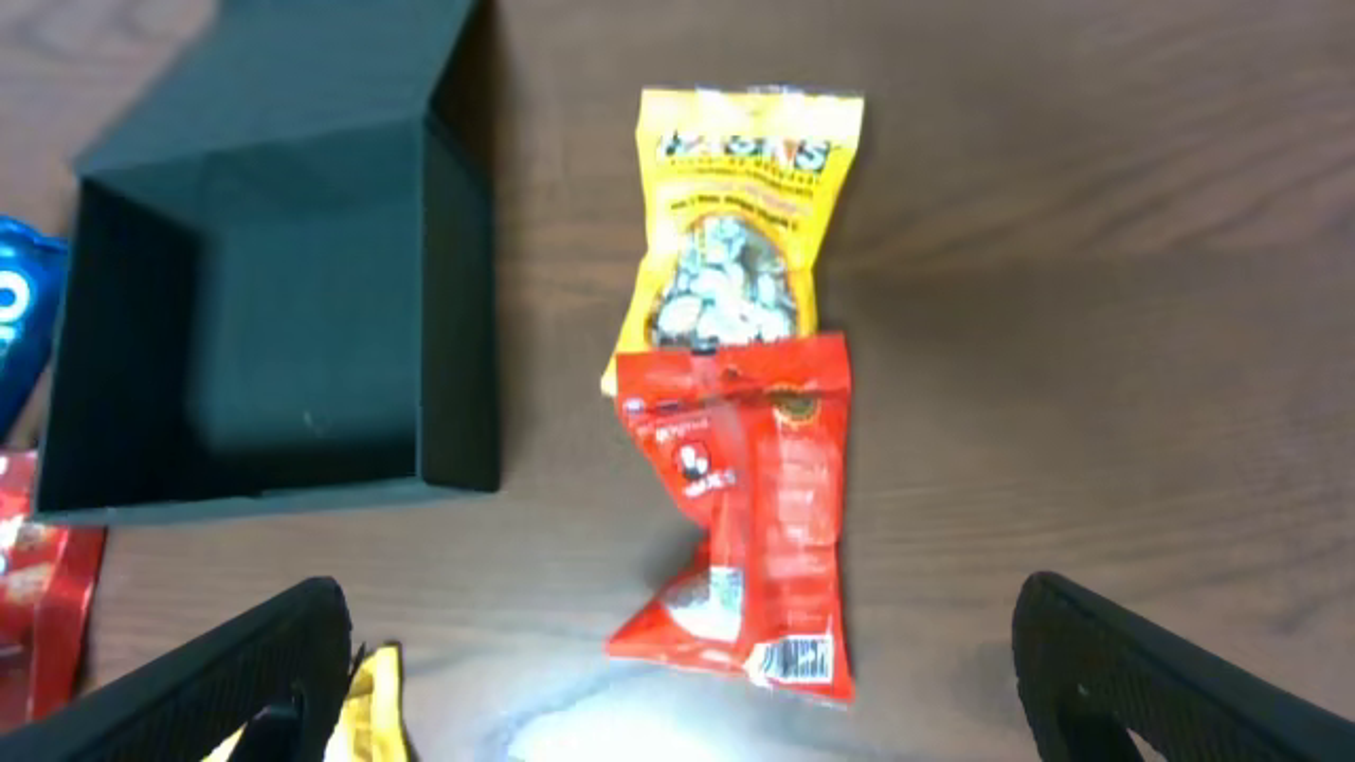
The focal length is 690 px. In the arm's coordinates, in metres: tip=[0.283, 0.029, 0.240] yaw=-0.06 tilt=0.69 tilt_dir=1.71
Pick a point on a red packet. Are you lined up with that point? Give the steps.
Red packet: pixel (752, 519)
Where the gripper would land, going straight down: (748, 578)
Error right in the image ≈ 0.002 m
Error up in the image ≈ 0.023 m
Image right, in the arm's axes = (cos(yaw), sin(yaw)) = (cos(-0.06), sin(-0.06)) = (0.998, -0.060)
Image up, in the arm's axes = (-sin(yaw), cos(yaw)) = (0.060, 0.998)
Move = error right · image right + error up · image up = 0.002 · (0.998, -0.060) + 0.023 · (0.060, 0.998) = (0.003, 0.023) m
Target = tip + move = (0.283, 0.029) + (0.003, 0.023) = (0.286, 0.052) m
Length of the move = √(0.003² + 0.023²) = 0.023 m
Lined up (within 0.02 m)? 0.023 ≥ 0.02, so no
